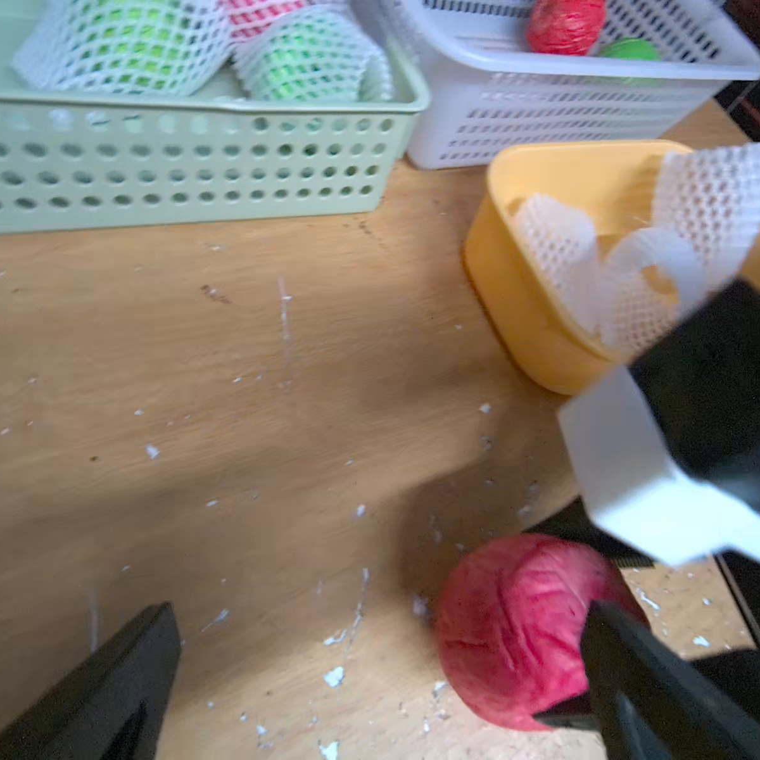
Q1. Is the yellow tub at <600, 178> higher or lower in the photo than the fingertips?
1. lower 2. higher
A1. 2.

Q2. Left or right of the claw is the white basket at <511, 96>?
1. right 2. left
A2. 1.

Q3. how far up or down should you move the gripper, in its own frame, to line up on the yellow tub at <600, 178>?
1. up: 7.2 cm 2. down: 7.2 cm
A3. 1.

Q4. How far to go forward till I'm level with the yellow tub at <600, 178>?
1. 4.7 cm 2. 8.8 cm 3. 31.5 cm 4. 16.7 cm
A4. 3.

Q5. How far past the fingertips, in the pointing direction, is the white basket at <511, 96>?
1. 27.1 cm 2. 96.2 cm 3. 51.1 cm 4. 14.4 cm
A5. 1.

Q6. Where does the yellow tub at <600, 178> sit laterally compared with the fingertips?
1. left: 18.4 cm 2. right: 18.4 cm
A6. 2.

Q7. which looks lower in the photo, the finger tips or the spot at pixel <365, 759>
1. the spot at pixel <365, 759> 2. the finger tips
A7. 1.

